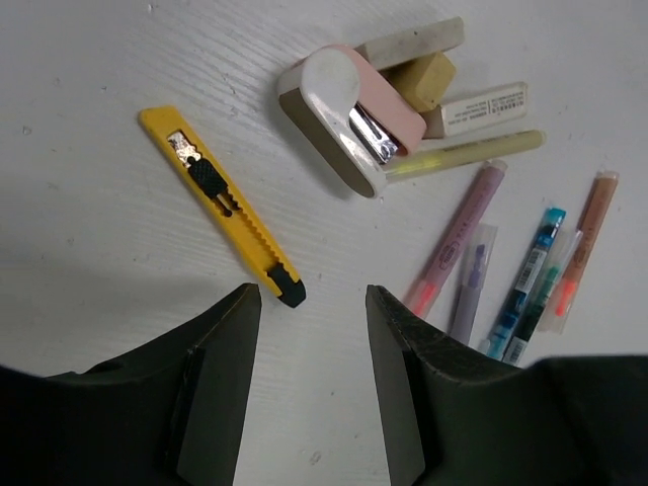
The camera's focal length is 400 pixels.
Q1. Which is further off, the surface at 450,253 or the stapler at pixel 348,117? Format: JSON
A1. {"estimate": "surface at 450,253"}

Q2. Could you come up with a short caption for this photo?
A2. Stationery below a robot gripper

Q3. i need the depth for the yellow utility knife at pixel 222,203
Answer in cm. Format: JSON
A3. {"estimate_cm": 16.5}

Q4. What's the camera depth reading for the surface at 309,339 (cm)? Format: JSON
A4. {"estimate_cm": 20.3}

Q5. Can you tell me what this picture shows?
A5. Two black gripper fingers reach over a pale surface holding a yellow utility knife, a pink and white stapler, some eraser-like blocks and several colorful pens.

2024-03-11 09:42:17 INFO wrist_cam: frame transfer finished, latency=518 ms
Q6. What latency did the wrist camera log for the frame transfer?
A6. 518 ms

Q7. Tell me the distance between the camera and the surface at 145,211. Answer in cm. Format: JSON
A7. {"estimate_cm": 15.8}

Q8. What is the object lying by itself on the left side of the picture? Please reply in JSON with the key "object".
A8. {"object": "utility knife"}

